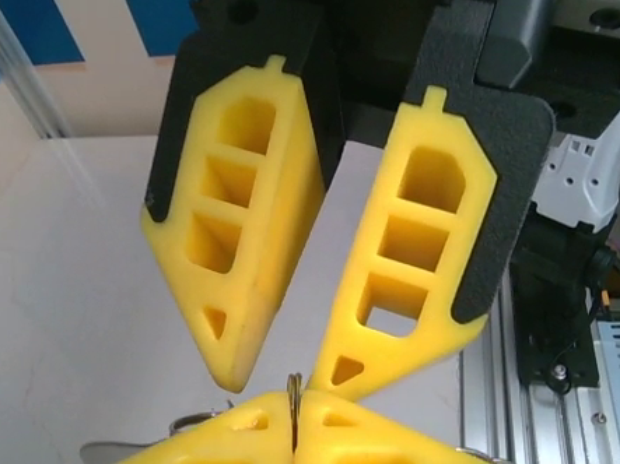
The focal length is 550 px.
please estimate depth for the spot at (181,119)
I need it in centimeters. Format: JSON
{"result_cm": 10.9}
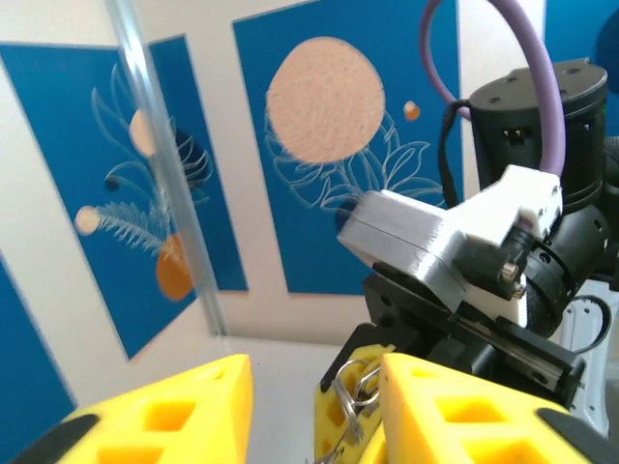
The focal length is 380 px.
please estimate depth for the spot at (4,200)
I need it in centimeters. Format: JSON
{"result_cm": 58.4}
